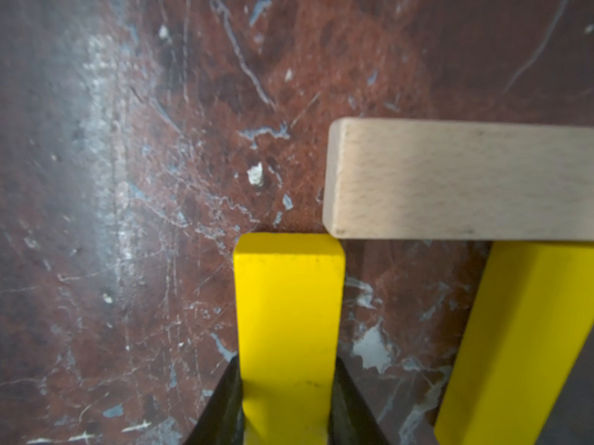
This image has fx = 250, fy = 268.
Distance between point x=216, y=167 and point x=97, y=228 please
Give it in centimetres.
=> ~4.3 cm.
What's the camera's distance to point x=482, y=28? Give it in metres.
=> ~0.071 m.
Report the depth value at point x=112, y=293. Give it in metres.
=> ~0.083 m.
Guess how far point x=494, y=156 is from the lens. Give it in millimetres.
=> ~67 mm.
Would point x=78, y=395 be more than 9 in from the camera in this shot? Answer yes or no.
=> No.
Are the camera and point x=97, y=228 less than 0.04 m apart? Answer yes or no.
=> No.
